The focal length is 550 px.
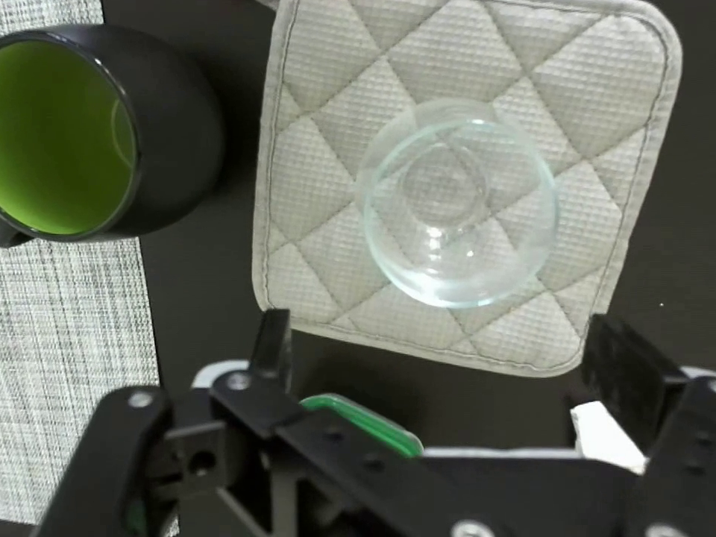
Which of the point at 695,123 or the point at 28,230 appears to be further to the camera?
the point at 695,123

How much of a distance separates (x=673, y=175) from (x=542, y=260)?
7.7cm

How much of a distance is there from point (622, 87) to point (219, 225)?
0.772 feet

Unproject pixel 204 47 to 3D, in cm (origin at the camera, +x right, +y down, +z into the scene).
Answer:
(-8.8, -12.6, 30.9)

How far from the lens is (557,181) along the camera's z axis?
0.978 ft

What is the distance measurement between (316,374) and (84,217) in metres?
0.174

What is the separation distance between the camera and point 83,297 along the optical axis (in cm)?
37.0

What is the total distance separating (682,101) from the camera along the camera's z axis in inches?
11.16

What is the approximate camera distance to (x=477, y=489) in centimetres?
8.7

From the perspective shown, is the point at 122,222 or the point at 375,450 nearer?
the point at 375,450

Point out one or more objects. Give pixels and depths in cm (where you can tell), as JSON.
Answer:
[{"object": "mat", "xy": [324, 253], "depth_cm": 32.8}, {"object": "whole glass", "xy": [463, 223]}]

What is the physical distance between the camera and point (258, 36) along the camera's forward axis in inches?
11.92

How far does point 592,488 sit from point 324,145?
25.1cm

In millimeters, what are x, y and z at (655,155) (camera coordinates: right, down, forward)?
(154, -58, 292)

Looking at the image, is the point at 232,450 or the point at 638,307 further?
the point at 638,307

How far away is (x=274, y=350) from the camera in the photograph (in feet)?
0.427

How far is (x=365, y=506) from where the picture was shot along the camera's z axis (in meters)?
0.076

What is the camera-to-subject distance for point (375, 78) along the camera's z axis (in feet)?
0.972
